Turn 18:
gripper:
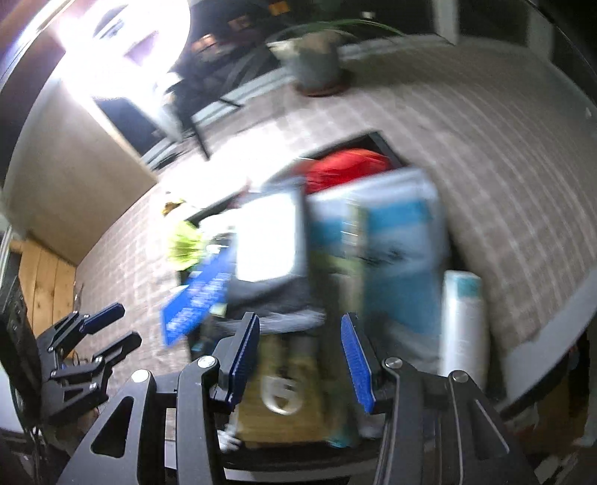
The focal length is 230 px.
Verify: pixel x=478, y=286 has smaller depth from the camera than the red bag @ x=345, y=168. Yes
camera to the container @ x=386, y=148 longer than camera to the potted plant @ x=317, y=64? No
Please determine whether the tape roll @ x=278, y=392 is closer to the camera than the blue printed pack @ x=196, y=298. Yes
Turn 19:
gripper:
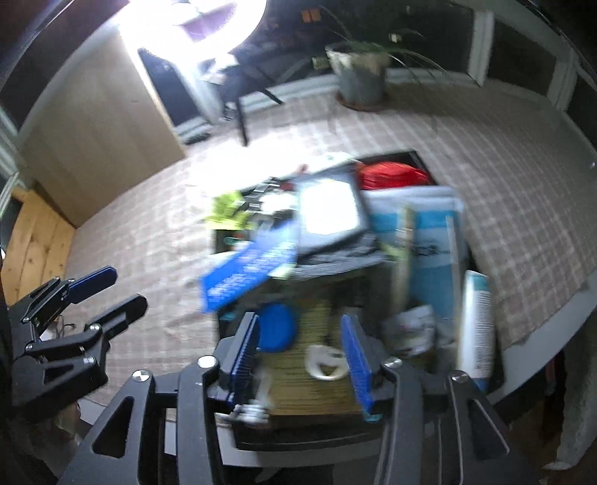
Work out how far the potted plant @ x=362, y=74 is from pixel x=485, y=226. Approx. 390 mm
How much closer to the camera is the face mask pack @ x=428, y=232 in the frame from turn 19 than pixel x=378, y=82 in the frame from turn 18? 162 mm
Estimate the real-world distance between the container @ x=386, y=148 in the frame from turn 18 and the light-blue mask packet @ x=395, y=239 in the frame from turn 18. Approx. 146 mm
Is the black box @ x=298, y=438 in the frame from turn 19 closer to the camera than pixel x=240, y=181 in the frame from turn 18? Yes
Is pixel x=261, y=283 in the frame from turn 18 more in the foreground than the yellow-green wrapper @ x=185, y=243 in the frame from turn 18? Yes
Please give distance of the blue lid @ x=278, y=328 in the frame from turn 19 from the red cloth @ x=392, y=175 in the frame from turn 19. Approx. 205 mm
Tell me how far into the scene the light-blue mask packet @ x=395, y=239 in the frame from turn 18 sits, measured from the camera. Approx. 177 mm
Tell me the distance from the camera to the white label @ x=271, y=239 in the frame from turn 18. Approx. 181 mm
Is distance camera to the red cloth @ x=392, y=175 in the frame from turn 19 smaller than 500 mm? Yes
